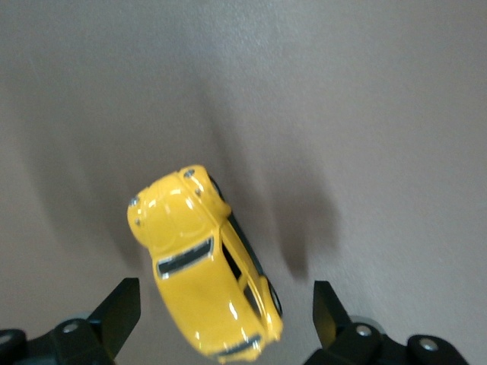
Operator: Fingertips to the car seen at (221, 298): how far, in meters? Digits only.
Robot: 0.034
